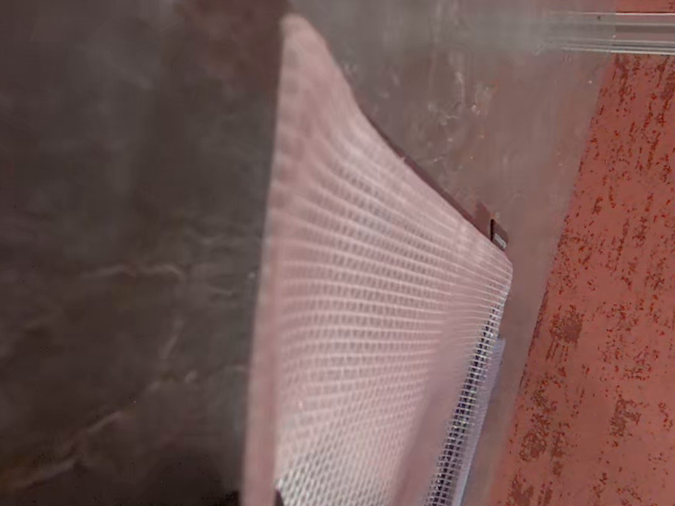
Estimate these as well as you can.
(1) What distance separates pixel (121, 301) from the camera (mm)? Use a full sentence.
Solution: Pixel (121, 301) has a depth from the camera of 59 mm.
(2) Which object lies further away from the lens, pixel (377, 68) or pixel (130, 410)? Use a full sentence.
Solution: Of the pair pixel (377, 68) and pixel (130, 410), the one farther out is pixel (377, 68).
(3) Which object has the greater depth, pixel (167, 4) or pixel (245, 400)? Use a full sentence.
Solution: In terms of distance to the camera, between pixel (167, 4) and pixel (245, 400) the larger belongs to pixel (245, 400).
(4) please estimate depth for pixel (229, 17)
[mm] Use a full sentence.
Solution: The depth at pixel (229, 17) is 64 mm.
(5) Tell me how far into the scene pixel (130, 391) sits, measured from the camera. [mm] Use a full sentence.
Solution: From where the picture was taken, pixel (130, 391) is about 64 mm away.
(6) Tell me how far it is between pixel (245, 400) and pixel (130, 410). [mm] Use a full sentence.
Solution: The real-world distance between pixel (245, 400) and pixel (130, 410) is approximately 29 mm.
